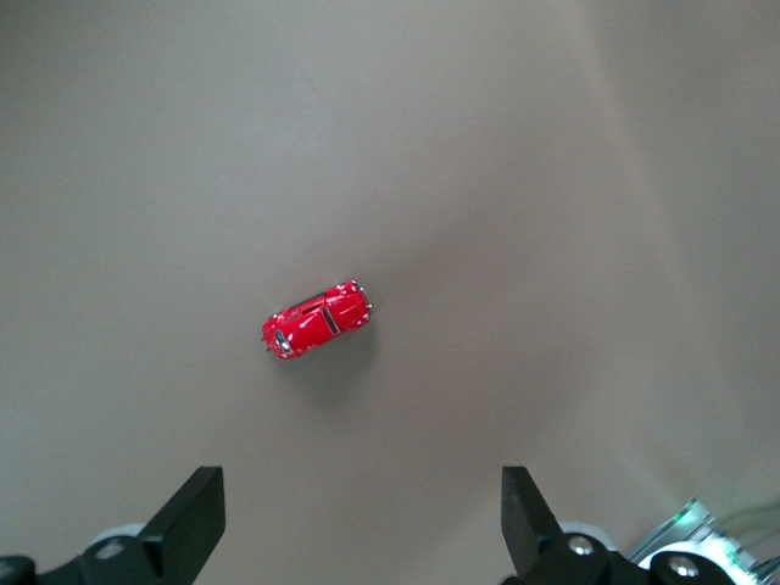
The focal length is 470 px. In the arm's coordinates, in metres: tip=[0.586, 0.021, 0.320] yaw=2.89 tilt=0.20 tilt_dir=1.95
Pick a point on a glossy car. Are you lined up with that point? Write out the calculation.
Glossy car: at (336, 311)
Where the gripper would land: (345, 283)
Error right in the picture ≈ -0.011 m
Error up in the picture ≈ -0.023 m
Picture right, in the arm's axes = (cos(yaw), sin(yaw)) = (cos(2.89), sin(2.89)) = (-0.969, 0.249)
Picture up, in the arm's axes = (-sin(yaw), cos(yaw)) = (-0.249, -0.969)
Move = error right × picture right + error up × picture up = -0.011 × (-0.969, 0.249) + (-0.023) × (-0.249, -0.969) = (0.016, 0.020) m
Target = tip + move = (0.586, 0.021) + (0.016, 0.020) = (0.602, 0.041) m
Length of the move = √(0.016² + 0.020²) = 0.026 m
Lined up (within 0.02 m)? 0.026 ≥ 0.02, so no
